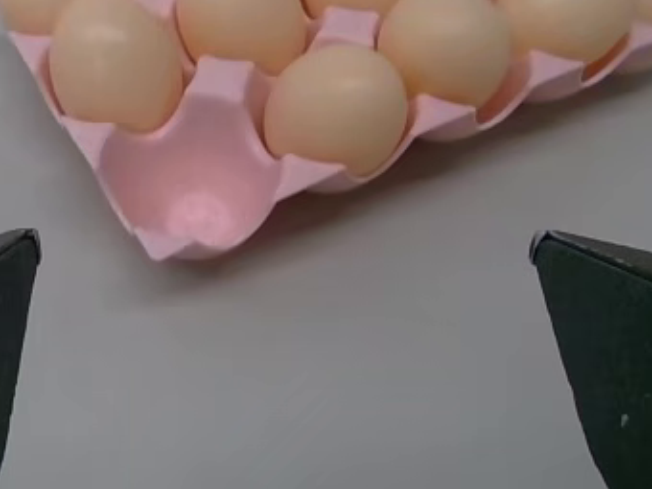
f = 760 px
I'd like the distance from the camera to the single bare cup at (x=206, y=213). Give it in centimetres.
20 centimetres
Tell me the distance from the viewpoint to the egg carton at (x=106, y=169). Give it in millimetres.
196 millimetres
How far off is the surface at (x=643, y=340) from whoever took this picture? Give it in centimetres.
9 centimetres
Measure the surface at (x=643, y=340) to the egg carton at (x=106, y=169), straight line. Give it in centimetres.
15 centimetres
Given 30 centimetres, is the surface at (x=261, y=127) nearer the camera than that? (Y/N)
Y
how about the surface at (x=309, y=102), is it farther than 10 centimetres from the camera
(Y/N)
Y
